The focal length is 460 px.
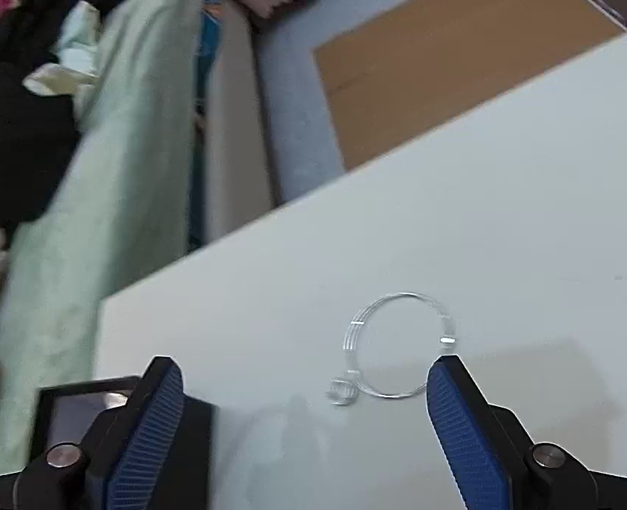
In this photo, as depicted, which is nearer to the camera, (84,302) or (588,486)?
(588,486)

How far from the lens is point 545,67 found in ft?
2.489

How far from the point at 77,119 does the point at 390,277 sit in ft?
2.011

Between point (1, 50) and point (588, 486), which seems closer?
point (588, 486)

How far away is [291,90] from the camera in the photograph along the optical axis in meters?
1.169

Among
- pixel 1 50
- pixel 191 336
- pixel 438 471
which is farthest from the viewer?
pixel 1 50

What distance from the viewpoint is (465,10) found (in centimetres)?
95.8

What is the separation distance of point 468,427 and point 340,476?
0.391 ft

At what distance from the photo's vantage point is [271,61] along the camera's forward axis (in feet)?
4.258

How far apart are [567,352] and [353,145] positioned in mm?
826

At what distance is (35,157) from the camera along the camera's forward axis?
0.575 metres

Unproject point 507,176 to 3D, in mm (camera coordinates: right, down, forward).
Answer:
(96, -38, 210)

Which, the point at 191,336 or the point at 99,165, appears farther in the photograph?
the point at 99,165

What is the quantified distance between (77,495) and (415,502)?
0.463 feet

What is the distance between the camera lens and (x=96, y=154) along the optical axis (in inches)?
21.15

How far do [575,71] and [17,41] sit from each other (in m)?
1.184

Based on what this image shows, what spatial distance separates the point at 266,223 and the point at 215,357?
89mm

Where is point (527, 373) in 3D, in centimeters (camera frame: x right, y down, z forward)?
(8.6, 4.7, 16.5)

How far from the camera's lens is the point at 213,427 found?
234mm

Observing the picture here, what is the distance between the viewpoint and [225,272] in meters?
0.286

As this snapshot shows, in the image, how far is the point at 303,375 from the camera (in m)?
0.222

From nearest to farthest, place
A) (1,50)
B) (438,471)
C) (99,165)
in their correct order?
(438,471)
(99,165)
(1,50)

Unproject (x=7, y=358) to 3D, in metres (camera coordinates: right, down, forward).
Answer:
(-0.339, 0.116, 0.416)
